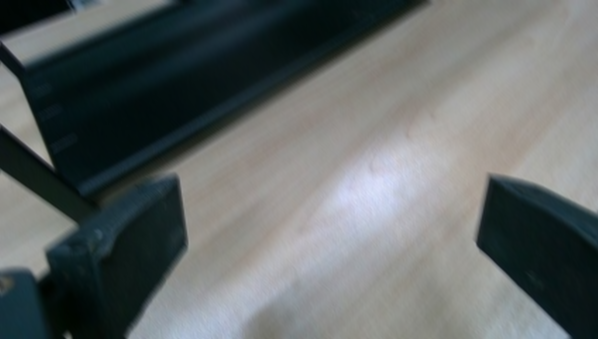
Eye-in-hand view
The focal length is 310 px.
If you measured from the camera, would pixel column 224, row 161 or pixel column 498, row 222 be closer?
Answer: Pixel column 498, row 222.
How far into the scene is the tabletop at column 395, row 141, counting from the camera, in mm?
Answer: 225 mm.
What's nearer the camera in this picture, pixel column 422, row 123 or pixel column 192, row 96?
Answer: Pixel column 422, row 123.
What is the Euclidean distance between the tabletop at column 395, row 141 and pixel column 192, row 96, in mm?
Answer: 178 mm.
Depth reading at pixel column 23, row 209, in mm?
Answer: 220 mm.
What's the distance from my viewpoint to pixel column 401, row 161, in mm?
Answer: 213 mm.
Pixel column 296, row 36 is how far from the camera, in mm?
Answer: 316 mm.
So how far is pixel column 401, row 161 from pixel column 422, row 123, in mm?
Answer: 42 mm.
